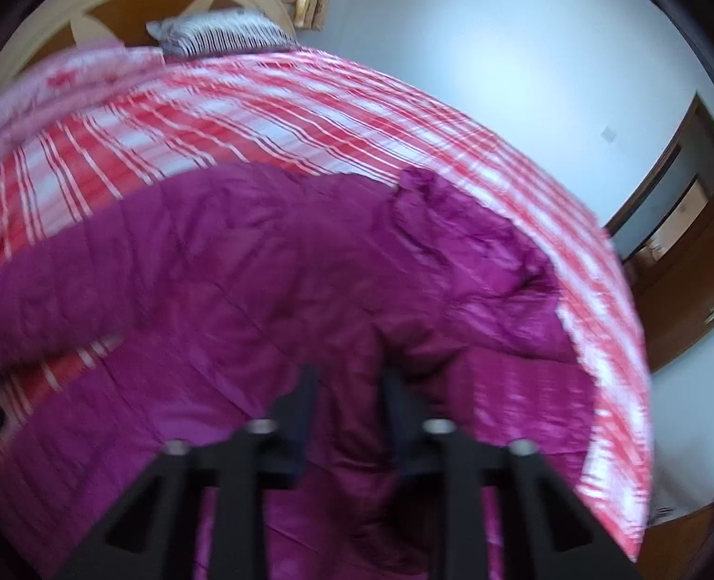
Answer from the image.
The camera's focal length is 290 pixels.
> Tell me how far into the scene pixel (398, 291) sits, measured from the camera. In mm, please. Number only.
218
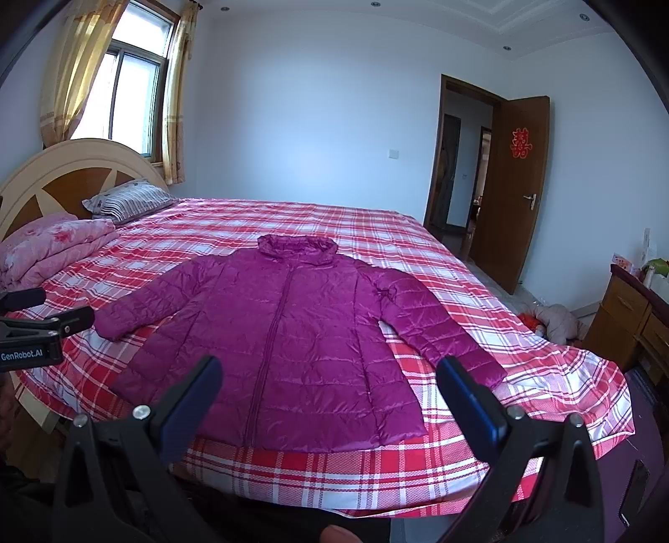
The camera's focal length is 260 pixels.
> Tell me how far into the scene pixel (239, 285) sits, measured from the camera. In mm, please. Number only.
504
